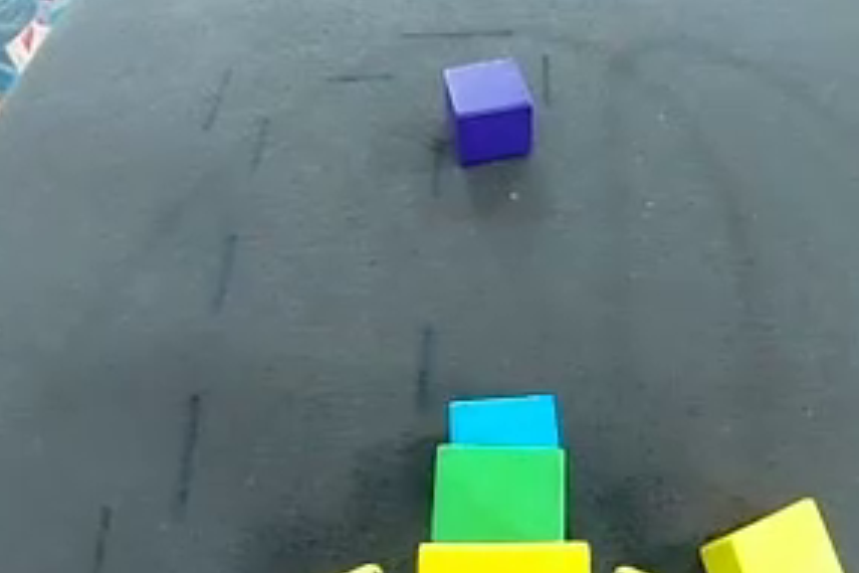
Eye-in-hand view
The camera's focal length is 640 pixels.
Query: Is it false that the green cube at 498,496 is closer to the camera than the purple cube at 489,104?
Result: No
Query: Is it false that the purple cube at 489,104 is closer to the camera than the green cube at 498,496?
Result: Yes
